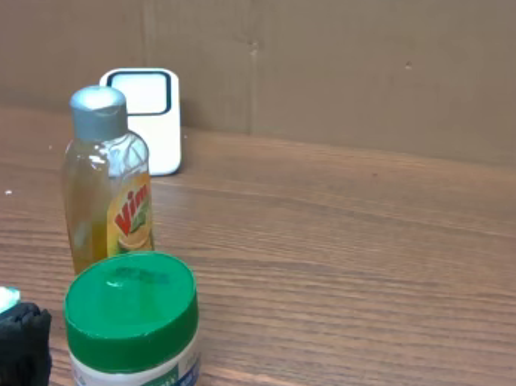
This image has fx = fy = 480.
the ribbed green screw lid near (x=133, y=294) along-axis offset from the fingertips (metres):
0.122
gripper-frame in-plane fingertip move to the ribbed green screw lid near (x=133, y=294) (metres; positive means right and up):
(-0.087, -0.097)
